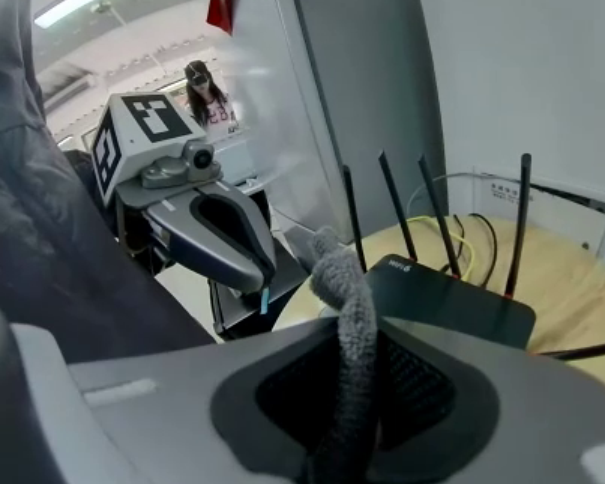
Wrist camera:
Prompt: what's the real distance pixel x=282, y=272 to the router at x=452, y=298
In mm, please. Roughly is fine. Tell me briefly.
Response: Best guess: 729 mm.

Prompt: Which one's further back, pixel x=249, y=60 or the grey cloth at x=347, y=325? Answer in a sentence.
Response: It would be pixel x=249, y=60.

